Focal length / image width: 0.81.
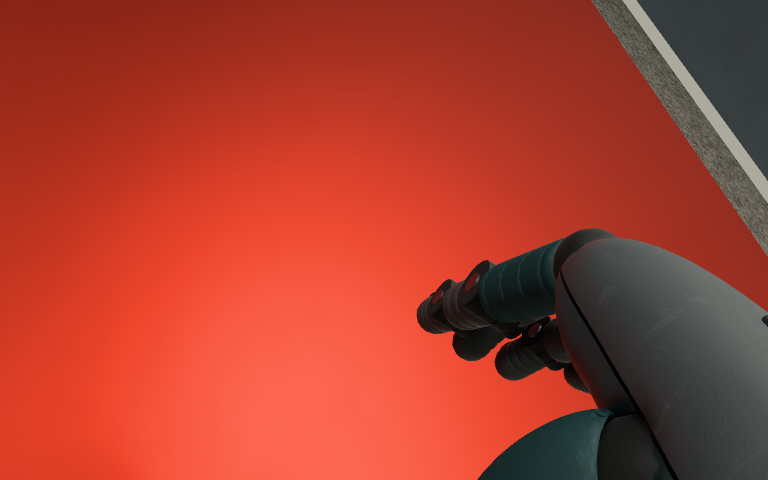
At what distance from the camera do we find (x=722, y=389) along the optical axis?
8.4 cm

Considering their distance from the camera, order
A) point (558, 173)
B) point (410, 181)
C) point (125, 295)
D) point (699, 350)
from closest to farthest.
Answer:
point (699, 350)
point (125, 295)
point (410, 181)
point (558, 173)

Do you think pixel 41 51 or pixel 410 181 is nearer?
pixel 41 51

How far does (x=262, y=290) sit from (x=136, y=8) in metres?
0.23

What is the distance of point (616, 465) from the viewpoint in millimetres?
89

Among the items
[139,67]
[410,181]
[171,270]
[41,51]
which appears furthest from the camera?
[410,181]

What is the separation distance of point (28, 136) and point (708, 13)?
209.47 inches

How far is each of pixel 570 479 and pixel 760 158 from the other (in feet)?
16.88

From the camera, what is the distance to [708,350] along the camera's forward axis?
91 mm

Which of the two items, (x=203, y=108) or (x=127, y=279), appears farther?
(x=203, y=108)

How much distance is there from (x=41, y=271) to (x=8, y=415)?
72 millimetres

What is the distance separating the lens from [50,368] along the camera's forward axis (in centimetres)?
28.6

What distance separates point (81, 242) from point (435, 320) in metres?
0.21

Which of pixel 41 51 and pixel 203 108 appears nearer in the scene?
pixel 41 51

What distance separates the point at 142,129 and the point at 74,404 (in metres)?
0.18

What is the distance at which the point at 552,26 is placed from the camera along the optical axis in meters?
0.87

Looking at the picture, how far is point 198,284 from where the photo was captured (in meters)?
0.35

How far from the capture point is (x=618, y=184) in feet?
2.35

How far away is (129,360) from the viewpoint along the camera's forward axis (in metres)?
0.31

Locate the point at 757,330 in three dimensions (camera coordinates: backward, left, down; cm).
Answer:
(-9.6, -5.7, 1.4)

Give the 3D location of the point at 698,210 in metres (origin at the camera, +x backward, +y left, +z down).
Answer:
(-0.802, -0.403, -0.038)

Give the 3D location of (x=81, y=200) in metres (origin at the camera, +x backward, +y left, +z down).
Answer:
(-0.339, 0.164, -0.021)

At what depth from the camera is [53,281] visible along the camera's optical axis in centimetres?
30.8
